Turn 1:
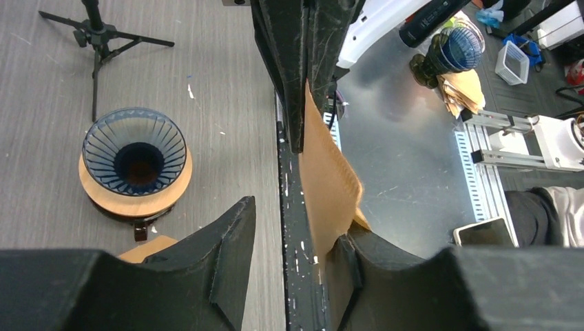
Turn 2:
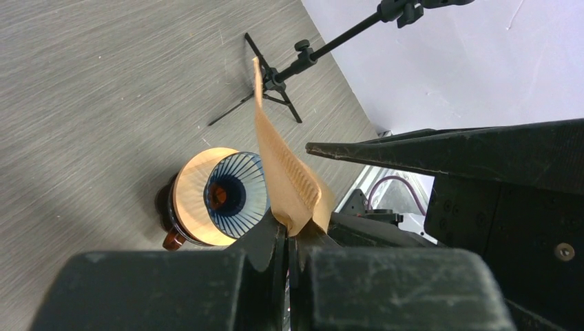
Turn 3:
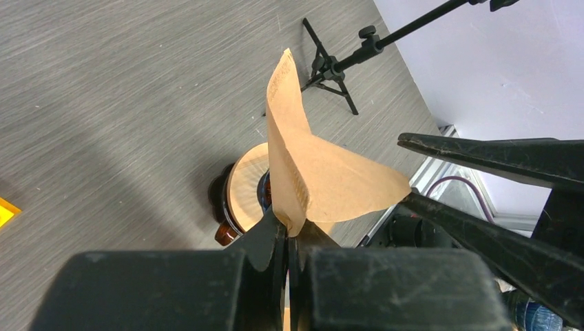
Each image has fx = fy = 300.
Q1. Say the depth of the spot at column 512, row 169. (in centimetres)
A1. 11.3 centimetres, roughly.

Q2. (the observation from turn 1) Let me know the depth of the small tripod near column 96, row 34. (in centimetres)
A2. Maybe 39.9 centimetres.

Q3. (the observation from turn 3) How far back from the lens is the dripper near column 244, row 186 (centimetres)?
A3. Close to 33.2 centimetres.

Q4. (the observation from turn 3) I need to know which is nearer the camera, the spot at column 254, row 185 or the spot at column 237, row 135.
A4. The spot at column 254, row 185 is closer to the camera.

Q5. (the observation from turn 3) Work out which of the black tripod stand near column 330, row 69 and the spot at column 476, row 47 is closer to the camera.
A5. Should be the black tripod stand near column 330, row 69.

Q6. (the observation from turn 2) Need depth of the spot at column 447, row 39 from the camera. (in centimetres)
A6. Estimated at 56.2 centimetres.

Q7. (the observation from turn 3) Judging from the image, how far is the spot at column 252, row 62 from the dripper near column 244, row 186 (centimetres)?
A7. Approximately 21.8 centimetres.

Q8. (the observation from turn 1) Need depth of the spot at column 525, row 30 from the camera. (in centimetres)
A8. Roughly 265.4 centimetres.

